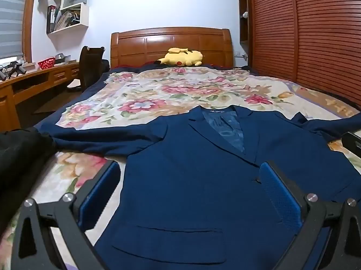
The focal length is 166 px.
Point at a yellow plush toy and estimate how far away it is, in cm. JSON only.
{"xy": [182, 57], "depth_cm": 165.4}
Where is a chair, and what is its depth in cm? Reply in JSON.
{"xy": [89, 67], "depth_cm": 117.1}
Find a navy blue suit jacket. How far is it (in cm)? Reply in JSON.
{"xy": [192, 177], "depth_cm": 27.8}
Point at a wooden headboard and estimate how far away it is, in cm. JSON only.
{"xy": [170, 42], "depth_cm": 180.8}
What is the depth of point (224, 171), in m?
0.294
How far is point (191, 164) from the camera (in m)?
0.307
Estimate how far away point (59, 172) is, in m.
0.269
